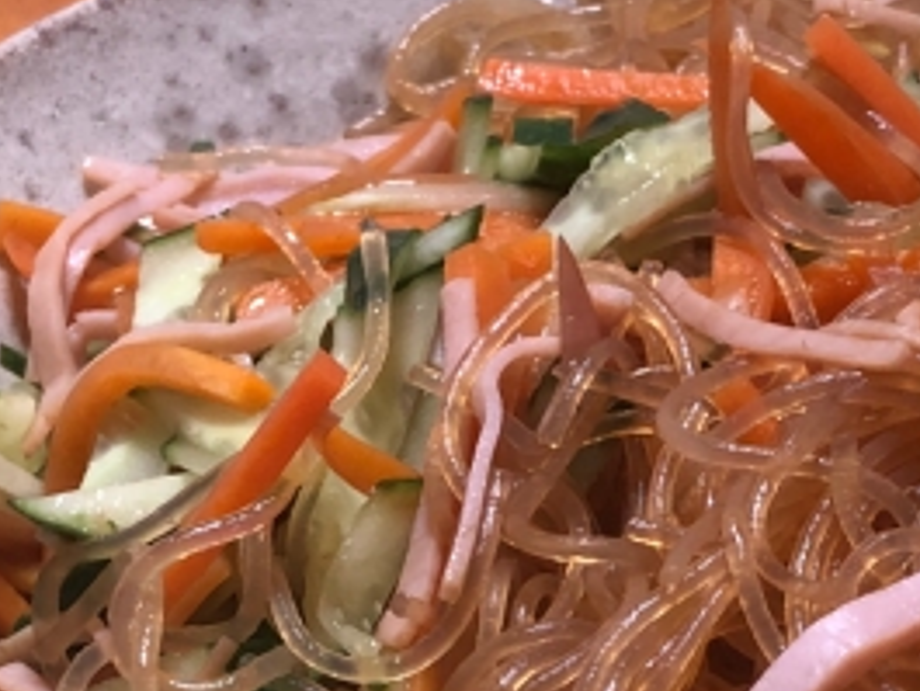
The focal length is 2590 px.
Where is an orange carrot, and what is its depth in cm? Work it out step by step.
Location: (255, 470)
Endpoints: (168, 616), (331, 359)
Size in pixels = sqrt((331 - 168)^2 + (616 - 359)^2) = 304 px
True size ≈ 3.9 cm
Distance = focal length * true size / size in pixels = 2590 * 3.9 / 304 = 33.2 cm
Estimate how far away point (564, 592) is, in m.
0.338
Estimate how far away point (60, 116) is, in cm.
41.7
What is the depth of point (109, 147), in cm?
42.4
